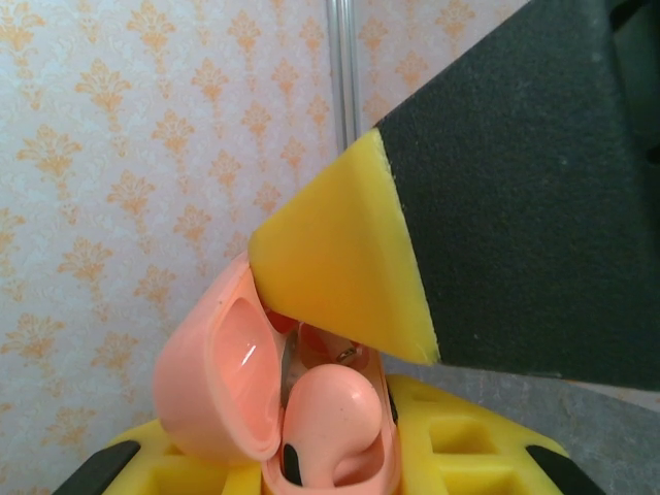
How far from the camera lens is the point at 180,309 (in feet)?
1.871

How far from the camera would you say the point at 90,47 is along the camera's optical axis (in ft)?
1.413

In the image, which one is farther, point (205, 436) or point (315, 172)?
point (315, 172)

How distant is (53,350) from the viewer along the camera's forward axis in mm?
450

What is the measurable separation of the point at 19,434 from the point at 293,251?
53.2cm

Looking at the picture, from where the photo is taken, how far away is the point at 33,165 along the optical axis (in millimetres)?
410

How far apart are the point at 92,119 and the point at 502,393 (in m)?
0.651

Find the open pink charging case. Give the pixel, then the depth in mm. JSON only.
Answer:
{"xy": [222, 387], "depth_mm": 52}

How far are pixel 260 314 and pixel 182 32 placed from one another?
54.1cm

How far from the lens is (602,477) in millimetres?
462

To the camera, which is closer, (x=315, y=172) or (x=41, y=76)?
(x=41, y=76)

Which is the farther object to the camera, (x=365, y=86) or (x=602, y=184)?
(x=365, y=86)

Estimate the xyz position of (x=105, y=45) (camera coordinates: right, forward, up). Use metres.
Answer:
(-0.241, 0.442, 0.223)

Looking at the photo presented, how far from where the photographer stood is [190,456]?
0.057m

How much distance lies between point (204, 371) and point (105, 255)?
494mm

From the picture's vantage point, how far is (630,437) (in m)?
0.507

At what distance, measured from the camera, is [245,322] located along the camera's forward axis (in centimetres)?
7.0

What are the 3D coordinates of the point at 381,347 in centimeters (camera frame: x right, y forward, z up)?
(0.8, 6.1, -1.5)
